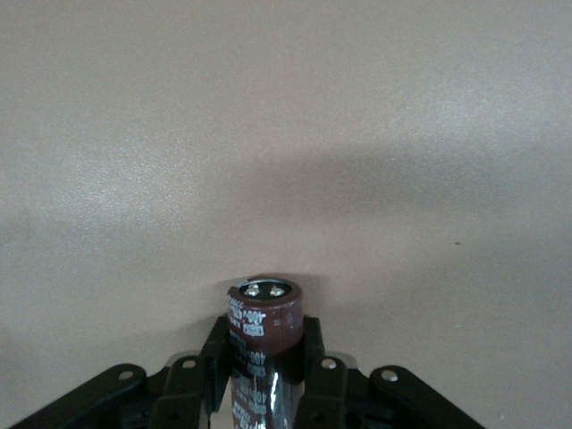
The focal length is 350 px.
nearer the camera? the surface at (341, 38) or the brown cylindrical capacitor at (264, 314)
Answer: brown cylindrical capacitor at (264, 314)
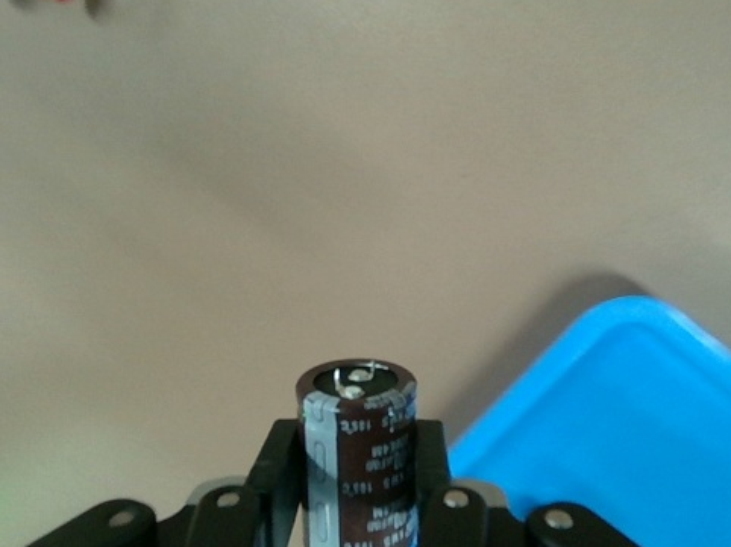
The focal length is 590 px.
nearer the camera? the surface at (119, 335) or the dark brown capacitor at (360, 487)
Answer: dark brown capacitor at (360, 487)
